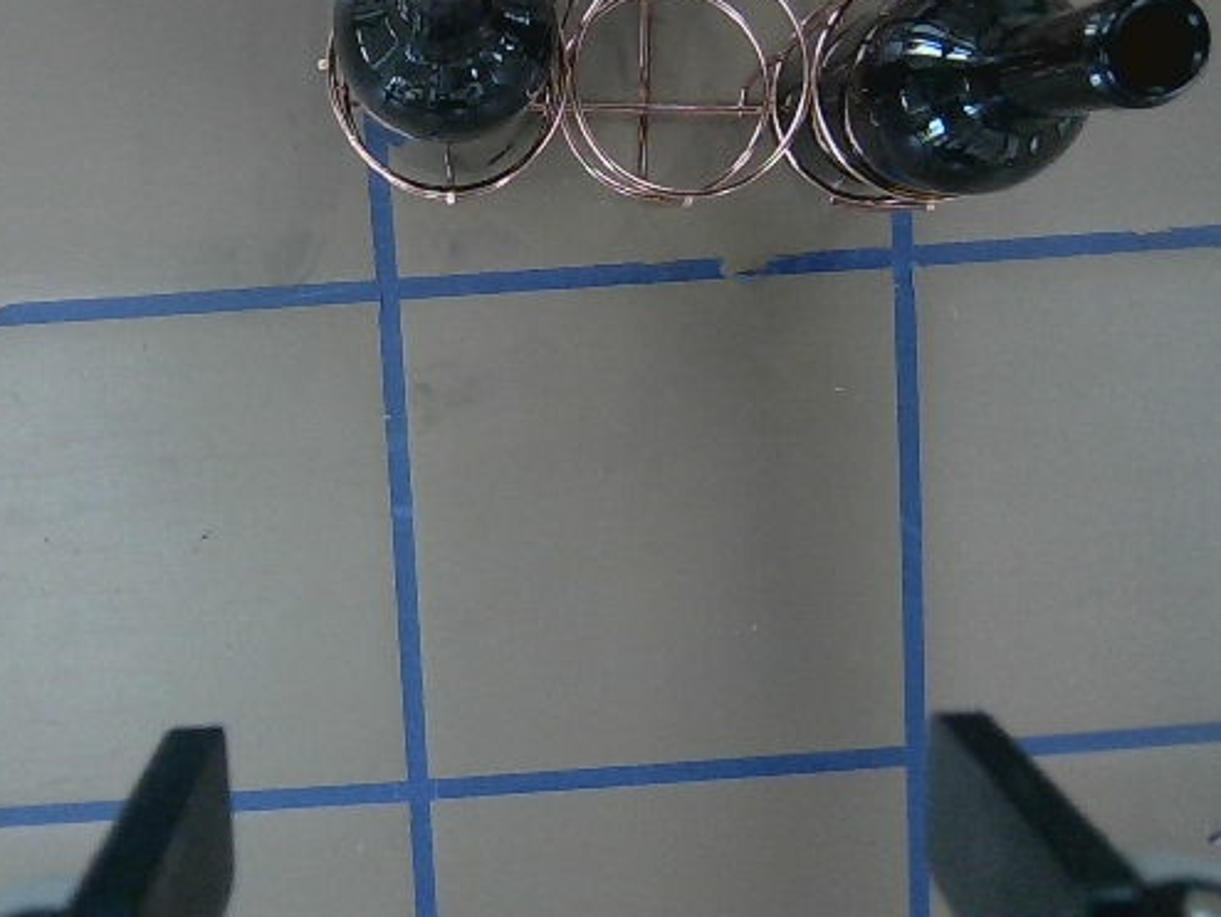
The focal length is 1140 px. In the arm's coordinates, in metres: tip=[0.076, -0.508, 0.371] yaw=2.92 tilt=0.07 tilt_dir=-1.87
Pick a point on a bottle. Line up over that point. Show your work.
Bottle: at (443, 40)
Going straight down, the gripper lands at: (510, 430)
Gap right in the image ≈ -0.022 m
Gap up in the image ≈ 0.137 m
Image right, in the arm's axes = (cos(yaw), sin(yaw)) = (cos(2.92), sin(2.92)) = (-0.976, 0.220)
Image up, in the arm's axes = (-sin(yaw), cos(yaw)) = (-0.220, -0.976)
Move = gap right · image right + gap up · image up = -0.022 · (-0.976, 0.220) + 0.137 · (-0.220, -0.976) = (-0.009, -0.139) m
Goal = tip + move = (0.076, -0.508) + (-0.009, -0.139) = (0.067, -0.647) m
Length of the move = √((-0.009)² + (-0.139)²) = 0.139 m
Lined up before the move (within 0.02 m)? 0.139 ≥ 0.02, so no
